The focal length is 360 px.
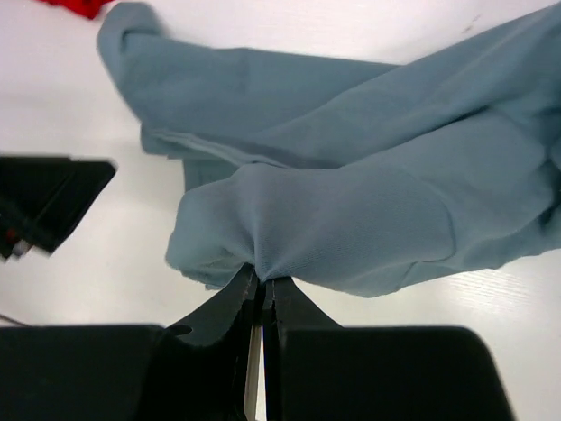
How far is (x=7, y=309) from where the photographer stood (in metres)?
0.574

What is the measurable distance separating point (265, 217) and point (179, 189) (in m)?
0.314

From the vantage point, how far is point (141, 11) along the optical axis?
383 mm

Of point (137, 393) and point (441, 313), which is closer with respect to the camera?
point (137, 393)

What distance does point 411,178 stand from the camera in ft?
0.812

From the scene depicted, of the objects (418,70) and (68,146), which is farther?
(68,146)

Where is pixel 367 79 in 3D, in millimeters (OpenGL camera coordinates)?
(82, 123, -337)

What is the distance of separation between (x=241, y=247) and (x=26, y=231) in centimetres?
17.2

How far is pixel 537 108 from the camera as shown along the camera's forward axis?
266 millimetres

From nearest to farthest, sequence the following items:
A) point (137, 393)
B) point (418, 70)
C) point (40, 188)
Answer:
point (137, 393), point (40, 188), point (418, 70)

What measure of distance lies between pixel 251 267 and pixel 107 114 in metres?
0.407

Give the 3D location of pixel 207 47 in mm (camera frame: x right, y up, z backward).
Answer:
(-77, 172, -375)

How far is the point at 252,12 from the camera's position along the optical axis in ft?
1.207

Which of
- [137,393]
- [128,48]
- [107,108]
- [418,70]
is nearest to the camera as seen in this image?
[137,393]

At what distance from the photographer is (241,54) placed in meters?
0.371

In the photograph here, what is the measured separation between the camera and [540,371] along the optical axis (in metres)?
0.356

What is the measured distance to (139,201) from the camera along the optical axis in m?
0.455

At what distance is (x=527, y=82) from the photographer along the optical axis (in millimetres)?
260

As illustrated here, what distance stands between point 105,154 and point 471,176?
419mm

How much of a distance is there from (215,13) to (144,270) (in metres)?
0.326

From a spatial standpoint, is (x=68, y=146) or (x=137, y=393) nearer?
(x=137, y=393)

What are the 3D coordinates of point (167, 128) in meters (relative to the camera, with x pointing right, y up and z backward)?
(-0.123, 0.089, -0.386)

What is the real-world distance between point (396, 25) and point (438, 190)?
0.592 ft
